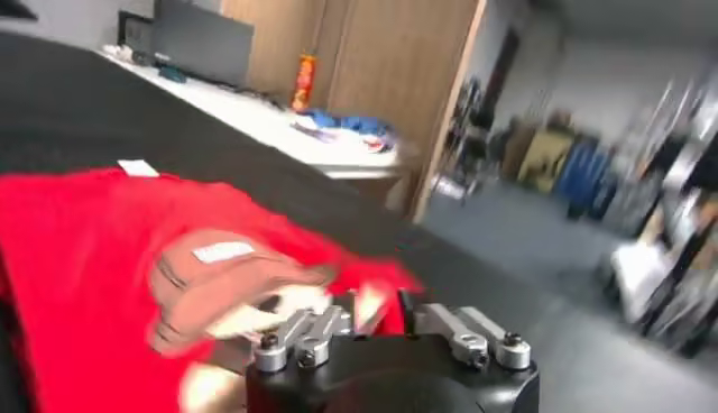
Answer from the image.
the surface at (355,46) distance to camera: 143.2 cm
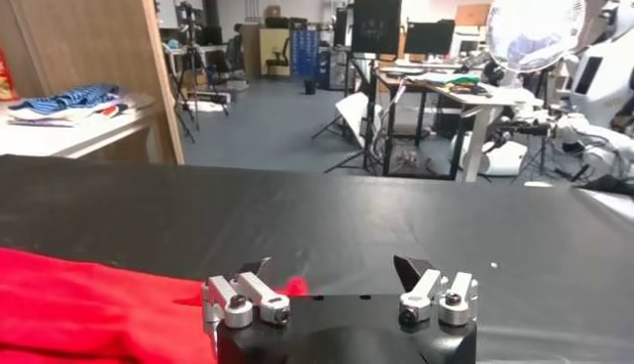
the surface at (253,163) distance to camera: 282.1 cm
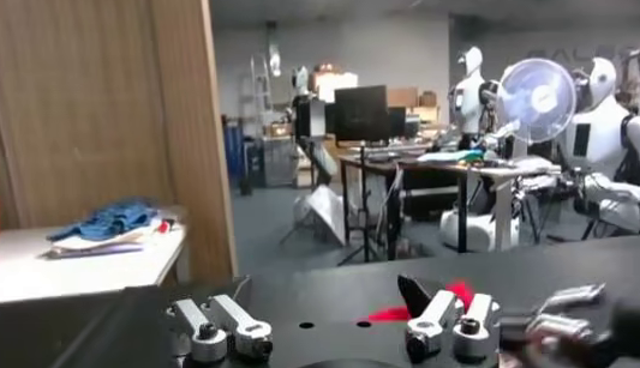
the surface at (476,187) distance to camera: 321.7 cm
